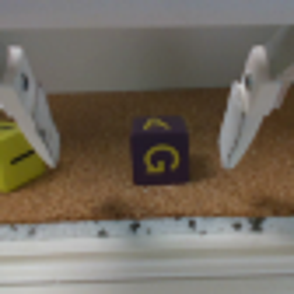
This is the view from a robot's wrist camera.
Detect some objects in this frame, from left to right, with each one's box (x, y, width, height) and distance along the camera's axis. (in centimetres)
- yellow cube: [0, 122, 46, 70], 23.2 cm
- purple letter cube: [130, 116, 59, 70], 22.1 cm

